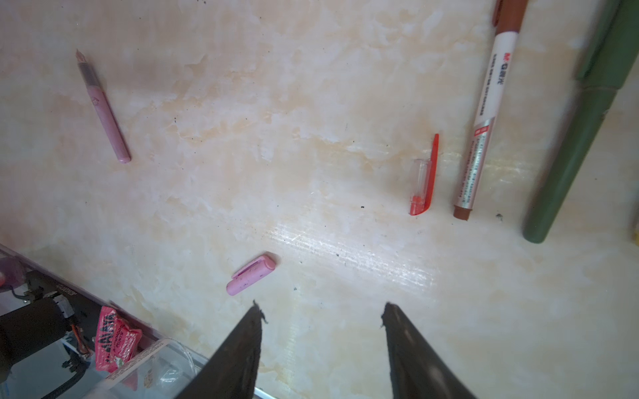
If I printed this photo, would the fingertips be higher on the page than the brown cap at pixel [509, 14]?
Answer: no
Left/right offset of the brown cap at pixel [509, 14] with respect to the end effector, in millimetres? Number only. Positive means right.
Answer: 101
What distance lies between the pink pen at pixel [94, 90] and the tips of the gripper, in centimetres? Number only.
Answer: 32.6
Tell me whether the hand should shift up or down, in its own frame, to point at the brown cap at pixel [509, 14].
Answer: up
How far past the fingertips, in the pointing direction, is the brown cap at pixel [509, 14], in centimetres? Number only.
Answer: 8.3
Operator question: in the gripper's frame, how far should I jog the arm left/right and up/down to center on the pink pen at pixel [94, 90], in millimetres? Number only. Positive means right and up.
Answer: (-246, 68)
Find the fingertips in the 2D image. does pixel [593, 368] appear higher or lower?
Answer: lower
